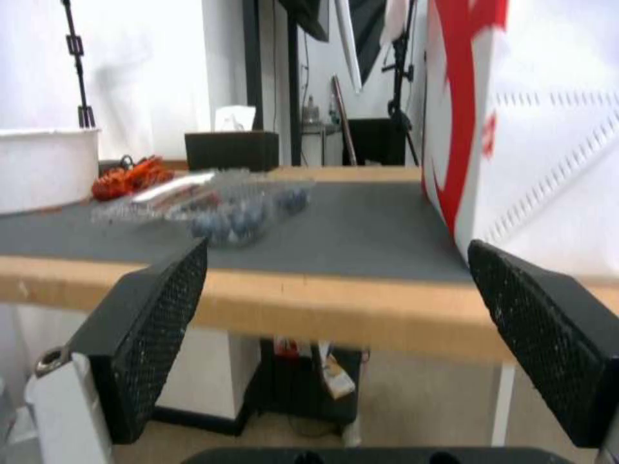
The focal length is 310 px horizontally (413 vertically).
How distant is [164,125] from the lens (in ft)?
2.989

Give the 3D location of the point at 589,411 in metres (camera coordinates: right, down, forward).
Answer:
(0.062, 0.029, 0.069)

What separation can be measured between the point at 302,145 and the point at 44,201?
1494 millimetres

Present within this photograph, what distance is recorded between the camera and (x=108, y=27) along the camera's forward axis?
0.904 m

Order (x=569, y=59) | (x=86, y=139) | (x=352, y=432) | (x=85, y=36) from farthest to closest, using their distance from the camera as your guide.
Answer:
(x=352, y=432) → (x=85, y=36) → (x=86, y=139) → (x=569, y=59)

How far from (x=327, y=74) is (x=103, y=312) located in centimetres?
282.7

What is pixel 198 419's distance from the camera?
3.876 ft

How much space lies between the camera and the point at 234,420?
115.1cm

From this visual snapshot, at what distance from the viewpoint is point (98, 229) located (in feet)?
1.228

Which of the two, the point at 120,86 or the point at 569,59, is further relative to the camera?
the point at 120,86

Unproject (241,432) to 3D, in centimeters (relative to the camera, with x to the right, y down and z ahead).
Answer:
(-25.6, 54.5, 116.8)

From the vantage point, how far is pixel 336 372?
4.128ft

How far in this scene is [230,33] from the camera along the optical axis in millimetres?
994

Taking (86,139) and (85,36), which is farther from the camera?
(85,36)

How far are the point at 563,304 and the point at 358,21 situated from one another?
1.392 m

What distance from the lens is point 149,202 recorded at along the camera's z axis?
1.120 ft

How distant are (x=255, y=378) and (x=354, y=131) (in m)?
1.895

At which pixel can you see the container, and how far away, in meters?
(242, 206), 0.310 meters
